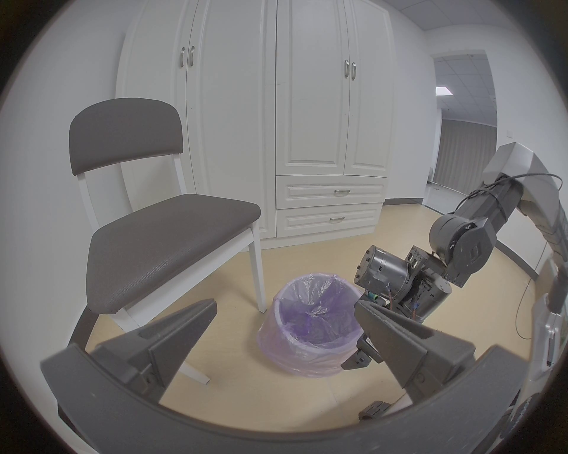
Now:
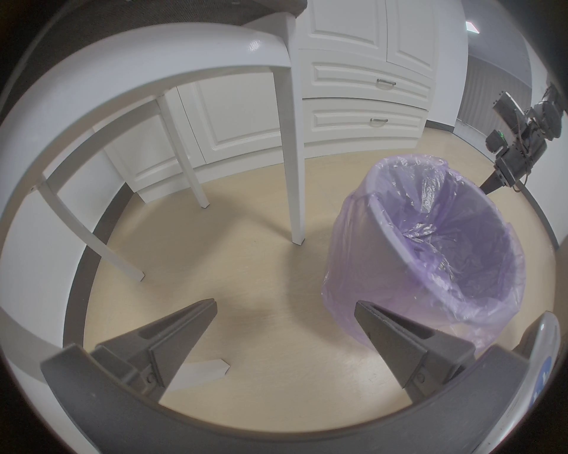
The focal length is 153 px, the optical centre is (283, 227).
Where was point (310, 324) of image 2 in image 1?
[261, 360]
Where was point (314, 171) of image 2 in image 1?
[284, 259]
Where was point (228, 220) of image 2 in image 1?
[219, 290]
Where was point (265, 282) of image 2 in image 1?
[238, 333]
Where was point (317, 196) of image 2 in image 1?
[281, 279]
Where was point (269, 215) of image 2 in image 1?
[247, 290]
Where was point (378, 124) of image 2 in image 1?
[336, 221]
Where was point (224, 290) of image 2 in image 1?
[212, 335]
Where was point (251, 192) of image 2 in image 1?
[237, 271]
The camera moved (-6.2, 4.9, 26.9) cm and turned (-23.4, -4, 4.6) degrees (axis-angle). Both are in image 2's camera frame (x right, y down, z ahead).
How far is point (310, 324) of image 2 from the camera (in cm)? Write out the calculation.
Match in image 1: (261, 360)
Lens distortion: too large to triangulate
Estimated depth ≈ 26.5 cm
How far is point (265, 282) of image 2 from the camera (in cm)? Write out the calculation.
Match in image 1: (238, 333)
Lens distortion: too large to triangulate
Estimated depth ≈ 32.8 cm
